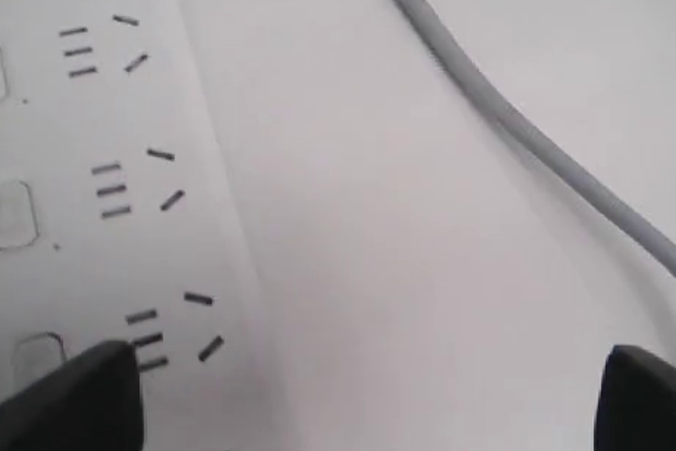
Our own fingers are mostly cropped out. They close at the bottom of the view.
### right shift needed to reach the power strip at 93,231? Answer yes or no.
no

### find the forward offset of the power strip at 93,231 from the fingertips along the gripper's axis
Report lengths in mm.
81 mm

